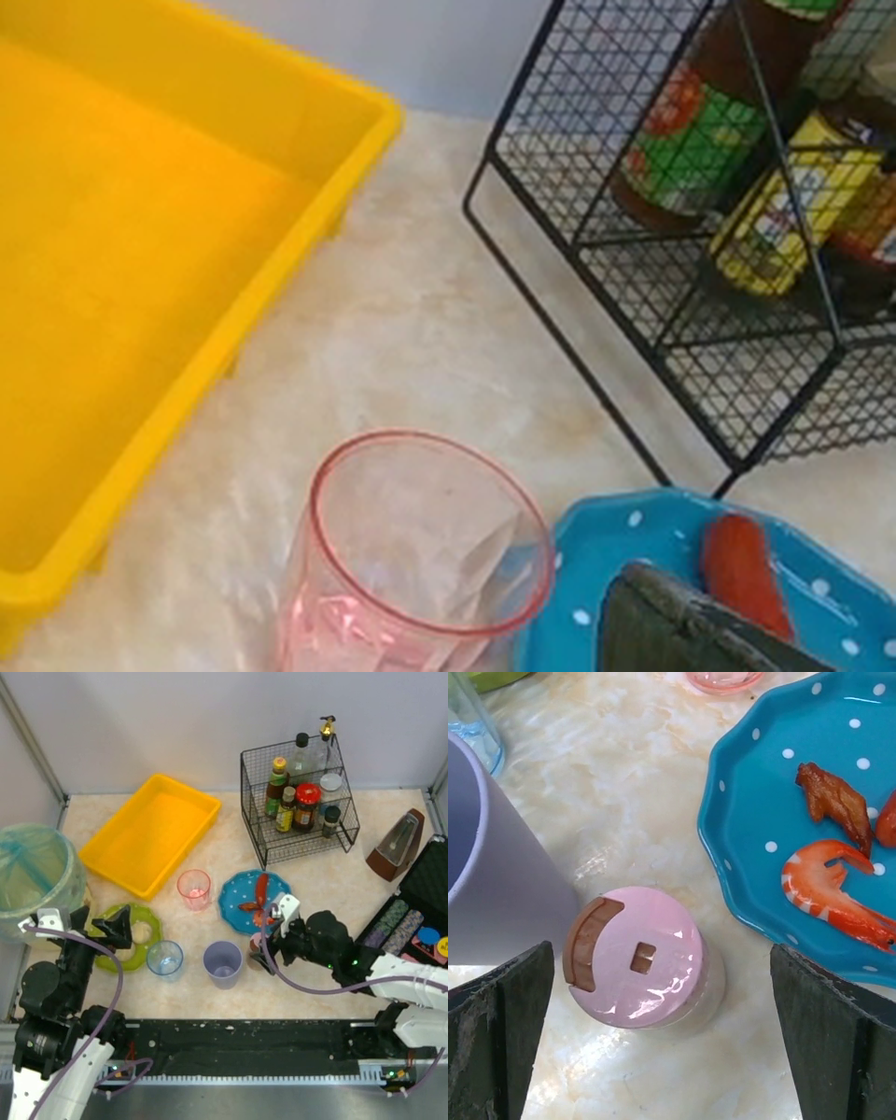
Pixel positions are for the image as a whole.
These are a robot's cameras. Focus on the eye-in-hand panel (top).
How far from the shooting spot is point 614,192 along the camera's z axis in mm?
718

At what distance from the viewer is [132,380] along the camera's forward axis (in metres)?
0.54

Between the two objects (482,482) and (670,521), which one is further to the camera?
(670,521)

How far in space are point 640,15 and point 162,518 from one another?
44.2cm

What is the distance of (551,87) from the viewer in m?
0.81

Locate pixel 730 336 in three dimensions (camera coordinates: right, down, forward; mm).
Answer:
(132, 1, 661)

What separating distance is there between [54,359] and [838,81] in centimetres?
39.9

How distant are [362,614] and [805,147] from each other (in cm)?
32.8

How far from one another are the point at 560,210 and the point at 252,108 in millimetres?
187

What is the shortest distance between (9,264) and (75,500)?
0.14 meters

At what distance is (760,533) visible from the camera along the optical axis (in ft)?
1.88

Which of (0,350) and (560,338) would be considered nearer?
(0,350)

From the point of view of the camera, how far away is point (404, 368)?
0.62 metres

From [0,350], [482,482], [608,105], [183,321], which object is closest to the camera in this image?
[482,482]

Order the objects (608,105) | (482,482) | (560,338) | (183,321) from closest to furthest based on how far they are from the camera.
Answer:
(482,482) → (183,321) → (560,338) → (608,105)

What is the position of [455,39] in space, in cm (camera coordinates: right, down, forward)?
(0.0, -17.6, 79.9)

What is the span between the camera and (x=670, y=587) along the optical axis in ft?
0.44

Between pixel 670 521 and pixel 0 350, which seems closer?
pixel 0 350

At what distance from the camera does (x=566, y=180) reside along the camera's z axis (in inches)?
30.86

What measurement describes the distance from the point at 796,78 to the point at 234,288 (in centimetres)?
28.5

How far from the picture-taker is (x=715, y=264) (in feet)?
2.23

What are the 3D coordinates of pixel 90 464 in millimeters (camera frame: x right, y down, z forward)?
(-143, 51, 501)

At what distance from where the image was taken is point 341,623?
1.338ft
